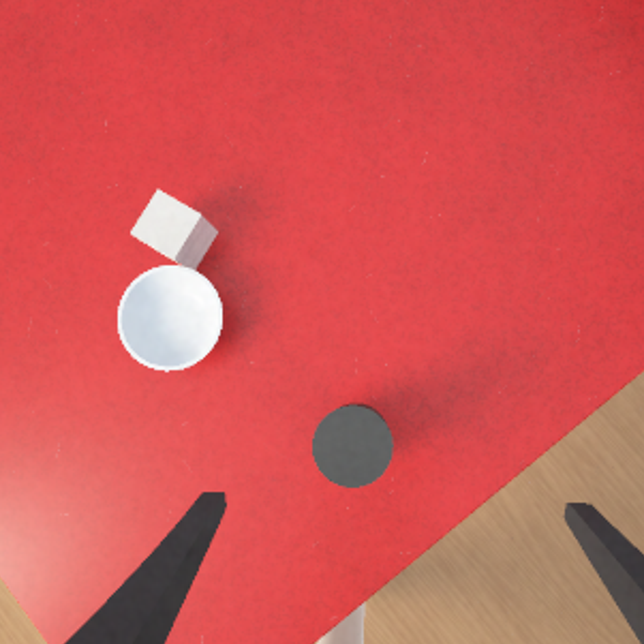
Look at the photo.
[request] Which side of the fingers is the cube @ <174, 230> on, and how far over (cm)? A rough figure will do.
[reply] left by 15
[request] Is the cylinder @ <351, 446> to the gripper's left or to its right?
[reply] left
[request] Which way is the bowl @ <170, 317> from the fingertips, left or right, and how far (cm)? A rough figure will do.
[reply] left by 16
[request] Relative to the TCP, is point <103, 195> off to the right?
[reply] No
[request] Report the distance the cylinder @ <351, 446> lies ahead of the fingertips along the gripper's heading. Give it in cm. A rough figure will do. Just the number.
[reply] 16
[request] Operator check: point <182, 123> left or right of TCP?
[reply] left
